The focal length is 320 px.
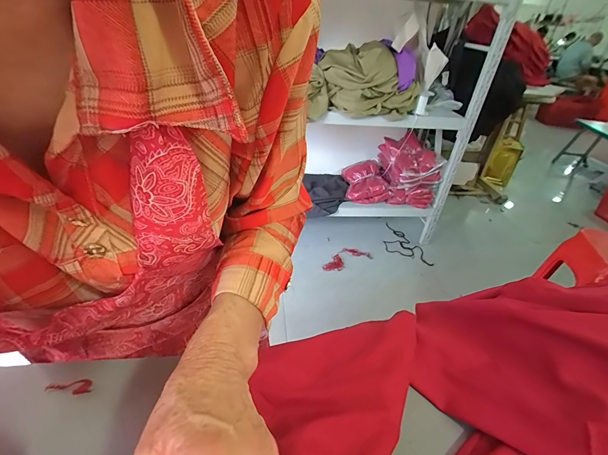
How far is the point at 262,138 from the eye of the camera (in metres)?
0.219

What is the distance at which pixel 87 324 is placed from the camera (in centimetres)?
25.0

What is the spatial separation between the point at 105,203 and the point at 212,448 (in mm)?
151

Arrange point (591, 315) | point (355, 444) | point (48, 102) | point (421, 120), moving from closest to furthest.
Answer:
point (48, 102), point (355, 444), point (591, 315), point (421, 120)

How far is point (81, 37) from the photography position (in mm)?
128

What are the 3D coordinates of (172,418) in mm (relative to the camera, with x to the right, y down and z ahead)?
(-70, 101, 167)

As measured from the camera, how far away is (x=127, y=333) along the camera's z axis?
39.0 cm

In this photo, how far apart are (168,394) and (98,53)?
0.576ft

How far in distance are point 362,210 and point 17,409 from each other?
1.501 meters

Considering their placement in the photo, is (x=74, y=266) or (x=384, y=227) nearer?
(x=74, y=266)

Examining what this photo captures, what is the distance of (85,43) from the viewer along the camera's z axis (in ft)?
0.424

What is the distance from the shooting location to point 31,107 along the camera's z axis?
16.0 centimetres

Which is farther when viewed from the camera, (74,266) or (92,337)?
(92,337)

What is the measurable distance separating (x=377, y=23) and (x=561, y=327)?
4.855ft

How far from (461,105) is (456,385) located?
1426 mm

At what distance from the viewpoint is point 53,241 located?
0.631 ft

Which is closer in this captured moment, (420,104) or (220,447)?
(220,447)

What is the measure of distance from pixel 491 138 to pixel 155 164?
2.755 meters

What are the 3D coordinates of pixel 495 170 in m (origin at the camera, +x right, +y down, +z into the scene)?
(1.465, -0.435, 2.419)

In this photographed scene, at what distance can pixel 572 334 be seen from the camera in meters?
0.277

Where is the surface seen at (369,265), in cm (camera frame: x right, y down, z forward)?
(35.4, 20.6, 170.7)

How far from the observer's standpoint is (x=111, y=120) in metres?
0.146

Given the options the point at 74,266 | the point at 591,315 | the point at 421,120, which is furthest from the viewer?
the point at 421,120
